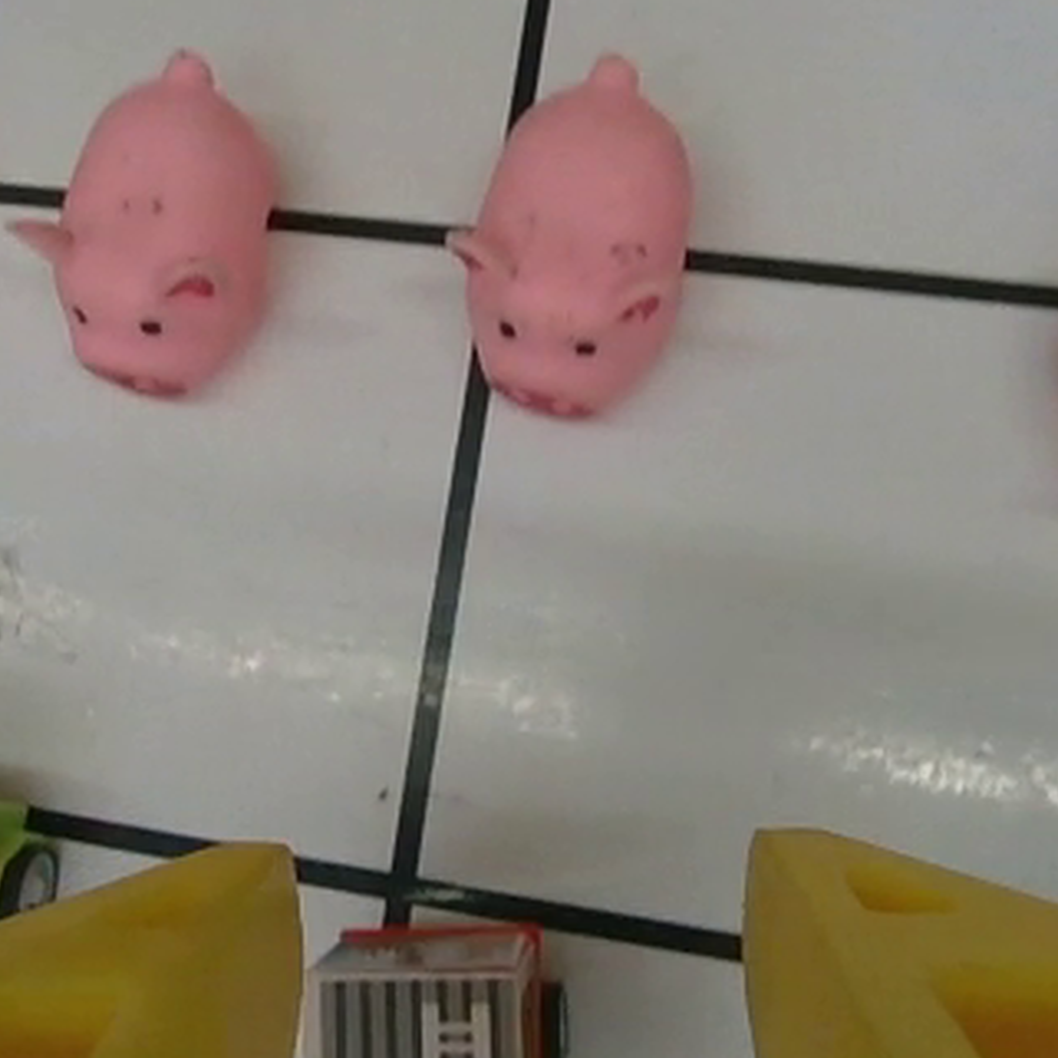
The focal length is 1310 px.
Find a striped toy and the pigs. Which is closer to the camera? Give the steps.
Striped toy: pixel (433, 1046), depth: about 15.1 cm
Pigs: pixel (575, 232), depth: about 18.1 cm
Depths: 15.1 < 18.1
Closer: striped toy
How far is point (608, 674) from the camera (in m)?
0.19
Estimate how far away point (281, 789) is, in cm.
19.6
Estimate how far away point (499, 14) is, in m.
0.22
